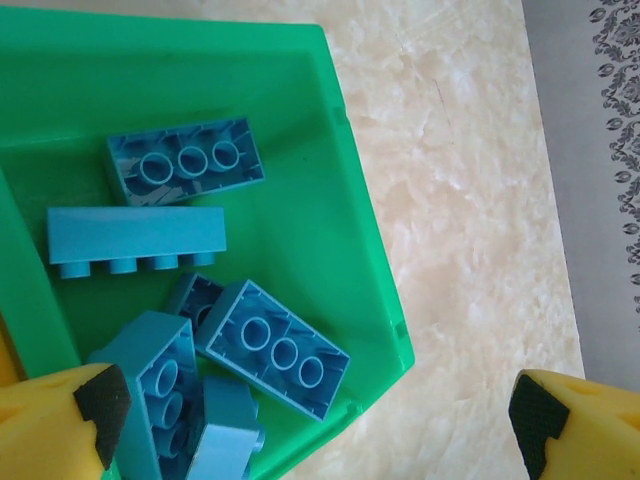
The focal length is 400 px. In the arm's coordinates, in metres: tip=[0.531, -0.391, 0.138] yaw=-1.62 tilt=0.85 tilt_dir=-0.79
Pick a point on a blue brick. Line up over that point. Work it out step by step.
Blue brick: pixel (250, 334)
Spot straight below the gripper: (209, 354)
Offset right in the image ~ 0.019 m
Offset up in the image ~ 0.007 m
Image right, in the arm's axes = (cos(yaw), sin(yaw)) = (cos(-1.62), sin(-1.62)) = (-0.049, -0.999)
Image up, in the arm's axes = (-sin(yaw), cos(yaw)) = (0.999, -0.049)
Move = offset right * image right + offset up * image up = 0.019 * (-0.049, -0.999) + 0.007 * (0.999, -0.049) = (0.006, -0.019) m
New position = tip + move = (0.531, -0.391) + (0.006, -0.019) = (0.537, -0.410) m
Length of the move = sqrt(0.006**2 + (-0.019)**2) = 0.01992 m
Lined up already (within 0.02 m)? 0.01992 < 0.02, so yes
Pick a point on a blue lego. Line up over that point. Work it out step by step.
Blue lego: pixel (116, 235)
Spot straight below the gripper: (209, 354)
Offset right in the image ~ -0.031 m
Offset up in the image ~ 0.044 m
Image right, in the arm's axes = (cos(yaw), sin(yaw)) = (cos(-1.62), sin(-1.62)) = (-0.049, -0.999)
Image up, in the arm's axes = (-sin(yaw), cos(yaw)) = (0.999, -0.049)
Move = offset right * image right + offset up * image up = -0.031 * (-0.049, -0.999) + 0.044 * (0.999, -0.049) = (0.045, 0.029) m
New position = tip + move = (0.531, -0.391) + (0.045, 0.029) = (0.576, -0.362) m
Length of the move = sqrt(0.045**2 + 0.029**2) = 0.054 m
Lined up already (within 0.02 m)? 0.054 >= 0.02, so no
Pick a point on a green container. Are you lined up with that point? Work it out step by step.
Green container: pixel (85, 77)
Spot straight below the gripper: (209, 354)
Offset right in the image ~ -0.048 m
Offset up in the image ~ 0.088 m
Image right, in the arm's axes = (cos(yaw), sin(yaw)) = (cos(-1.62), sin(-1.62)) = (-0.049, -0.999)
Image up, in the arm's axes = (-sin(yaw), cos(yaw)) = (0.999, -0.049)
Move = offset right * image right + offset up * image up = -0.048 * (-0.049, -0.999) + 0.088 * (0.999, -0.049) = (0.090, 0.044) m
New position = tip + move = (0.531, -0.391) + (0.090, 0.044) = (0.621, -0.347) m
Length of the move = sqrt(0.090**2 + 0.044**2) = 0.100 m
Lined up (within 0.02 m)? 0.100 >= 0.02, so no
